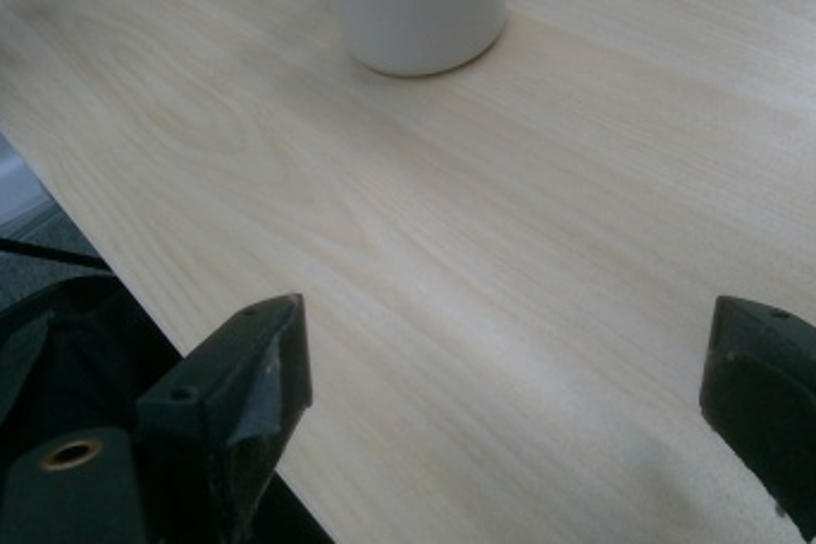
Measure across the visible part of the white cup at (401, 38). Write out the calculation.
True size ≈ 6.0 cm
Edges: (347, 38), (495, 38)
Apparent size = 495 − 347 = 148 px
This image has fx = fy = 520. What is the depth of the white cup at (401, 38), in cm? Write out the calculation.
Distance = focal length × true size / apparent size = 520 × 6.0 / 148 = 21.1 cm
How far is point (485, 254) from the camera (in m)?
0.16
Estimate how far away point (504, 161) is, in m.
0.18
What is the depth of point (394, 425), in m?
0.14
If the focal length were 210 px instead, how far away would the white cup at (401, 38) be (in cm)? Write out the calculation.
Distance = focal length × true size / apparent size = 210 × 6.0 / 148 = 8.5 cm
